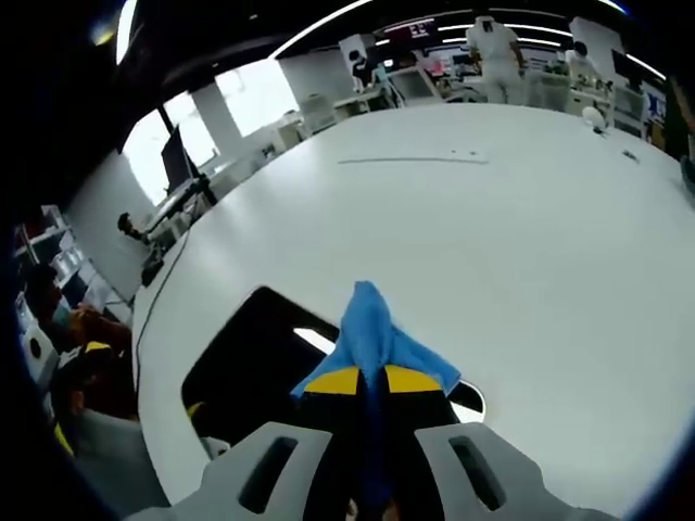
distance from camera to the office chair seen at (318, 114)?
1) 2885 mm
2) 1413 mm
1) 2885 mm
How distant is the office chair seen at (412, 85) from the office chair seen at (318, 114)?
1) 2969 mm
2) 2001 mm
2) 2001 mm
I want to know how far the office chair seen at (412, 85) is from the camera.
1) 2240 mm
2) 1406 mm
2) 1406 mm
